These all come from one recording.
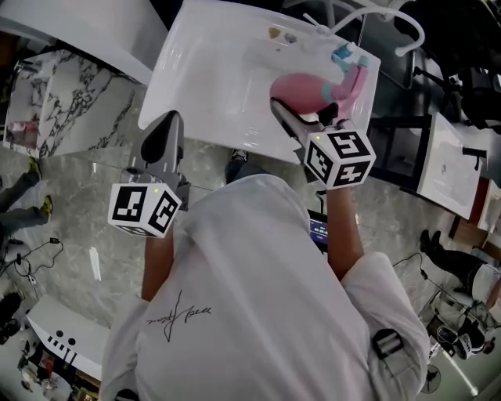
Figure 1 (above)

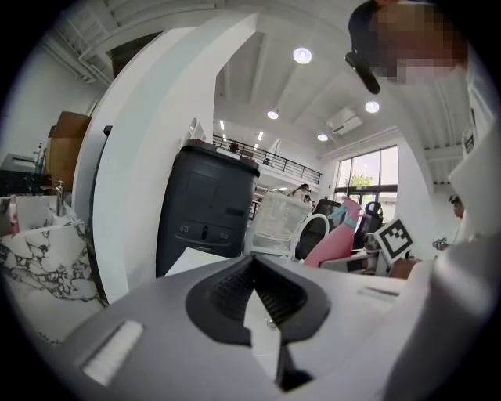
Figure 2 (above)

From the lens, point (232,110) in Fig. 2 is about 5300 mm away.
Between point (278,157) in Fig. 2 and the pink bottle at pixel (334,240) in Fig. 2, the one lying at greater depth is point (278,157) in Fig. 2.
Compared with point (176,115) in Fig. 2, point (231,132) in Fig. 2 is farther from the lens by 5561 mm.
